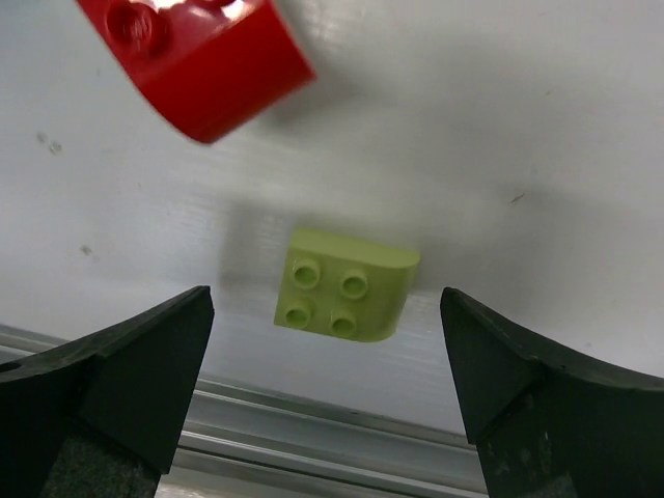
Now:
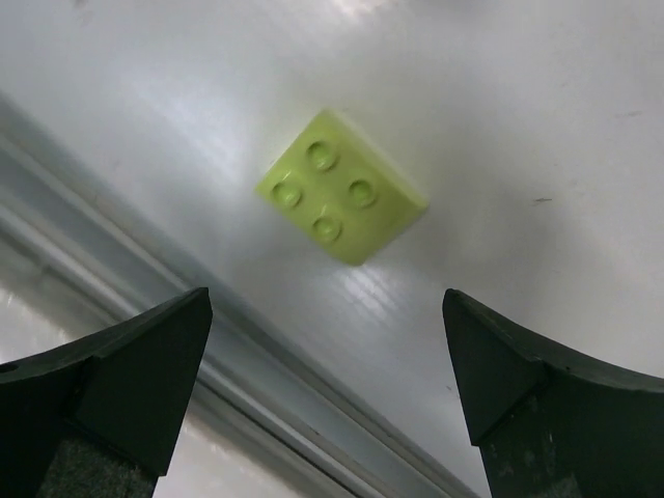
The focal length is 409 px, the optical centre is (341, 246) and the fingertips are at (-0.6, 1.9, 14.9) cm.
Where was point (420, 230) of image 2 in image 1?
[427, 280]
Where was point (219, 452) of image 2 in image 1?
out of view
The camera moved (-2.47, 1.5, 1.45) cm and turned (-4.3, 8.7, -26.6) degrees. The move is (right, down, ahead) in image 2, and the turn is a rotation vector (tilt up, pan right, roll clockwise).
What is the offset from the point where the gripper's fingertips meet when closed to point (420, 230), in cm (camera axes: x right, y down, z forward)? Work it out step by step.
Same point in image 1: (427, 280)
Lens distortion: small
With the camera's turn undone = (427, 280) rotated by (4.3, -8.7, 26.6) degrees = (349, 270)
Shift in x = 349 - 420 = -71 px
Pixels from centre = 349 - 341 = 8 px
Depth = (focal length * move right - pixels from centre * move ahead) / shift = (409 * (-2.47) - 8 * 1.45) / (-71) = (-1010.23 - 11.6) / (-71) = -1021.83 / (-71) = 14.4 cm
Right of the camera = (x - centre x) * depth / focal length = (420 - 341) * 14.4 / 409 = 2.8 cm
Down from the camera = (y - centre y) * depth / focal length = (230 - 246) * 14.4 / 409 = -0.6 cm
Offset = (right, down, depth) - fingertips = (2.8, -0.6, 14.4) - (-0.6, 1.9, 14.9) = (3.4, -2.5, -0.5) cm
Between the fingers? no
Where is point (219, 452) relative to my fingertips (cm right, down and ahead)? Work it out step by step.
Same point in image 1: out of view, so can't triangulate
Depth by eye ≈ 19.5 cm
Right of the camera ≈ -5.9 cm
Down from the camera ≈ 10.0 cm
Offset = (right, down, depth) - fingertips = (-5.9, 10.0, 19.5) - (-0.6, 1.9, 14.9) = (-5.3, 8.1, 4.6) cm
Between the fingers? no
